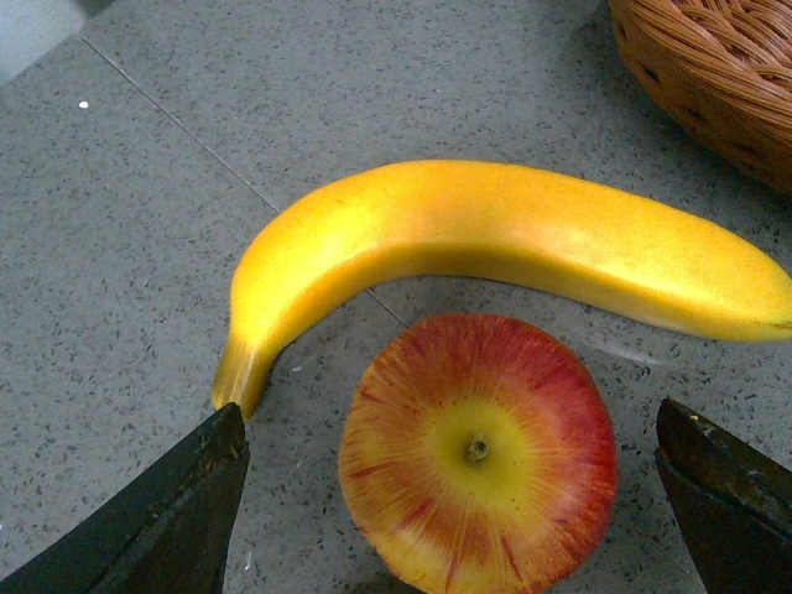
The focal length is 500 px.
Working left-to-right across the frame, which of the apple and the yellow banana gets handled last, the apple or the yellow banana?
the yellow banana
If a horizontal line swept up the image from its bottom edge, which would it touch first, the apple or the yellow banana?
the apple
If the apple were stacked directly on top of the yellow banana, which way would the apple have to shift sideways in the image: right or left?
right
To group a napkin with the wicker basket at (710, 61), which side of the photo, right or left, should it be placed on?
right
If this photo were placed immediately to the left of another photo, would the wicker basket at (710, 61) be closer to the join than to this photo's outer edge?
yes
